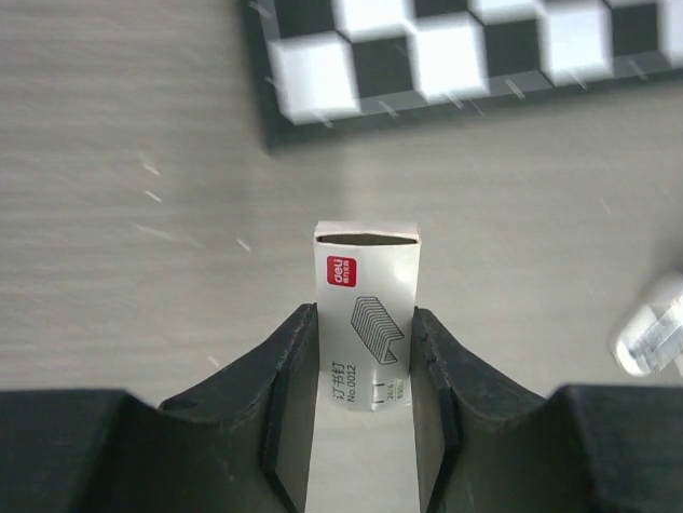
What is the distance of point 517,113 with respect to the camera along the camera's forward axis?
0.270 metres

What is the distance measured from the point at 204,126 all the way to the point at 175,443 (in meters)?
0.237

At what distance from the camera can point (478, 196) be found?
27.7cm

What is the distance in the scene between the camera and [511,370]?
299 mm

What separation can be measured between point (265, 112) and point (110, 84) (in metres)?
0.085

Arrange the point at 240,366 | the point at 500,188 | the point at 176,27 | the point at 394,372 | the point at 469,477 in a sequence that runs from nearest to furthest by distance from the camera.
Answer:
the point at 469,477 → the point at 240,366 → the point at 394,372 → the point at 176,27 → the point at 500,188

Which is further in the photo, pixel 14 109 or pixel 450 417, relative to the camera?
pixel 14 109

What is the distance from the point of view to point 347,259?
13.0 centimetres

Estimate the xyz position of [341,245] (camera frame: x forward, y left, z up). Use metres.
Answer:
(0.130, 0.000, 0.003)

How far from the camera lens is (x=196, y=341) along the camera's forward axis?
280 mm

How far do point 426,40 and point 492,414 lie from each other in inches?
8.79

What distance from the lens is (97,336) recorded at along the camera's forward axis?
10.83 inches

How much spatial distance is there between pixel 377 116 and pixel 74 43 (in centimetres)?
16.0

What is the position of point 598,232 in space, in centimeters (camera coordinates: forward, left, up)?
(28.7, -16.4, 1.5)

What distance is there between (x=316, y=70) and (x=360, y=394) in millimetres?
169

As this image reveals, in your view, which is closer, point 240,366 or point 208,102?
point 240,366

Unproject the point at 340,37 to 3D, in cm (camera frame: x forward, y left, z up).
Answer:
(23.7, 0.0, 11.1)

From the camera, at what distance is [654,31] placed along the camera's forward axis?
24.7 centimetres

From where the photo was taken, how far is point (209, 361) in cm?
28.3

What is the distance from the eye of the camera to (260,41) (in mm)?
235

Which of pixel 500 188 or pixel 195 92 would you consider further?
pixel 500 188

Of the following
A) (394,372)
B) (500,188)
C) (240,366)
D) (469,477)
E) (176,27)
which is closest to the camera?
(469,477)

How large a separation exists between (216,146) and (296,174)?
46mm
